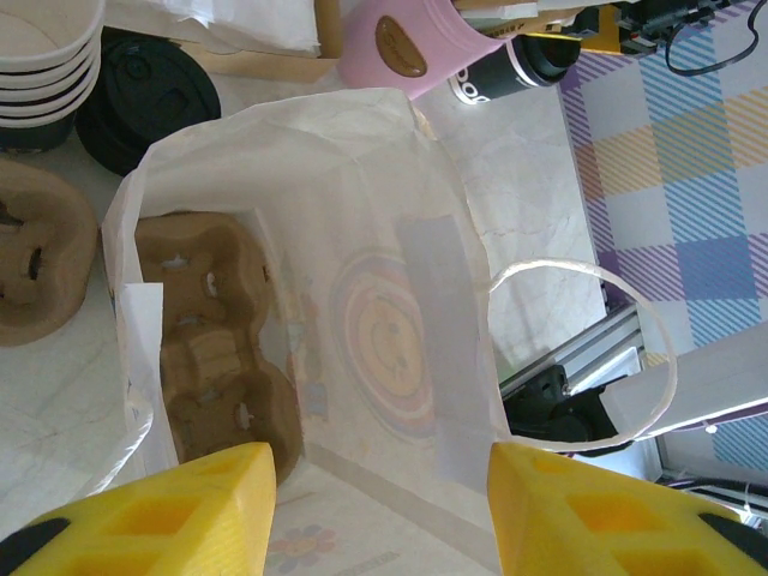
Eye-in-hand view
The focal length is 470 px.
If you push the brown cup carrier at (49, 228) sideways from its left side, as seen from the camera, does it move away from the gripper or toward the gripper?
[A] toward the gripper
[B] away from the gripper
A
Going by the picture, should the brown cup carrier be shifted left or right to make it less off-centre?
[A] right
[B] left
A
